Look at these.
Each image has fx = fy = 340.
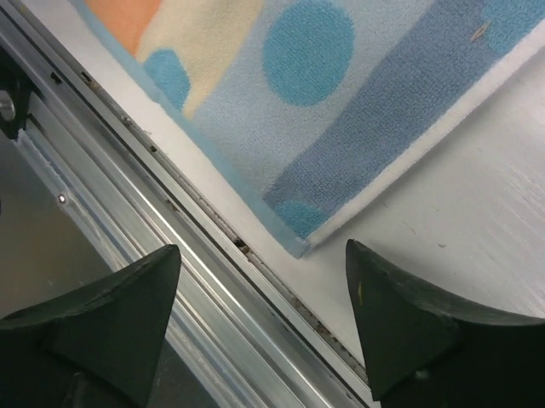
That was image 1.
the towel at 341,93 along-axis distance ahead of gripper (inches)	2.2
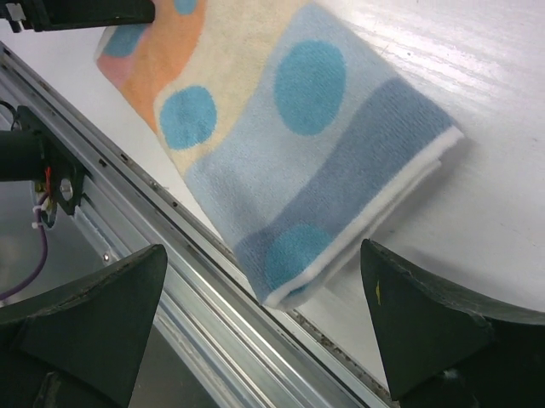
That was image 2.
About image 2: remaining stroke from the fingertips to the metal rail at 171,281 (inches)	2.3
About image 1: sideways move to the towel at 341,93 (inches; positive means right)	1.4
